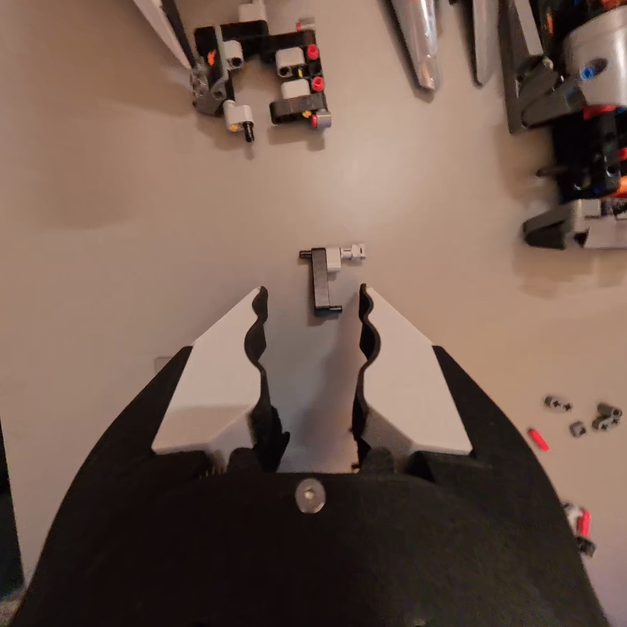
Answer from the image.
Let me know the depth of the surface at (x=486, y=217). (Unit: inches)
About 6.4 in.
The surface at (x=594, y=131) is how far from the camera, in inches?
About 5.4 in.
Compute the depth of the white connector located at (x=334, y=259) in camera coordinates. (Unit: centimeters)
About 15.2 cm.
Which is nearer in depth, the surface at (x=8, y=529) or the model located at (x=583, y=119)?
The model located at (x=583, y=119).
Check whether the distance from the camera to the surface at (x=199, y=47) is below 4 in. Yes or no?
No.
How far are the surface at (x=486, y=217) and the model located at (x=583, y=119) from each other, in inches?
About 2.5 in.
